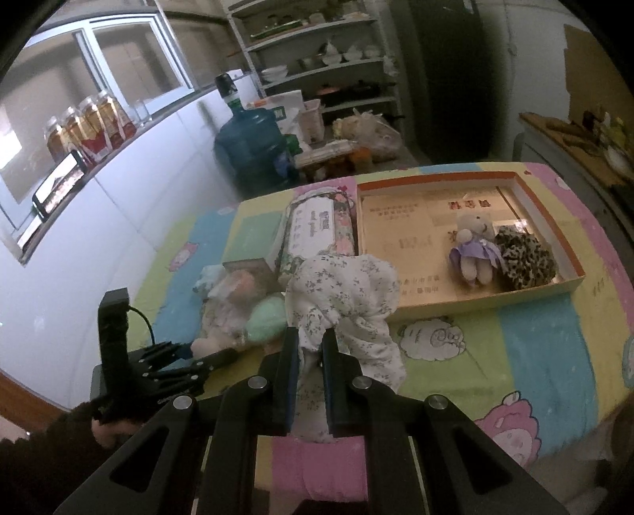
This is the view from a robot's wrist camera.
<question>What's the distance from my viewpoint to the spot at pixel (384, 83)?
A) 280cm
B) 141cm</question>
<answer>B</answer>
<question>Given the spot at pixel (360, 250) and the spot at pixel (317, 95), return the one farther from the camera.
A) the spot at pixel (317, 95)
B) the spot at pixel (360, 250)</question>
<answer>A</answer>
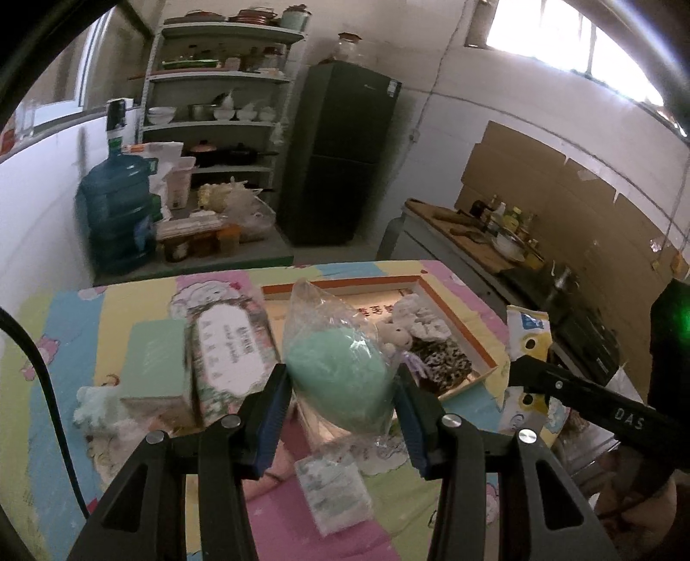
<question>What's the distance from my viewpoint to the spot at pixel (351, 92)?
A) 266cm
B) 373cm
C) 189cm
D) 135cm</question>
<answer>D</answer>
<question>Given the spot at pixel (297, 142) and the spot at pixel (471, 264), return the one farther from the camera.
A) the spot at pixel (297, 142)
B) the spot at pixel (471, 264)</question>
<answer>A</answer>
